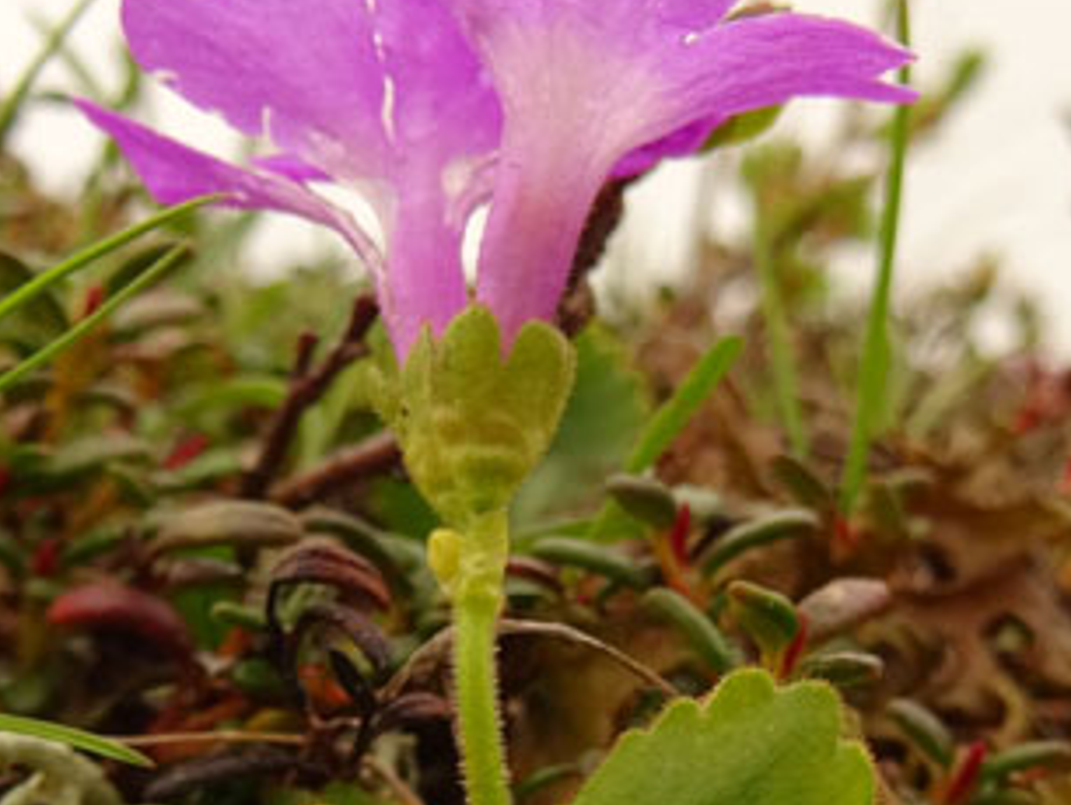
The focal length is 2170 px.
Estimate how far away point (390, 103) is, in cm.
8.1
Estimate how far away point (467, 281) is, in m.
0.082
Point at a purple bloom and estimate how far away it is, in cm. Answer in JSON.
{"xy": [481, 64], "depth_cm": 7.9}
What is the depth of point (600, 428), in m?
0.115
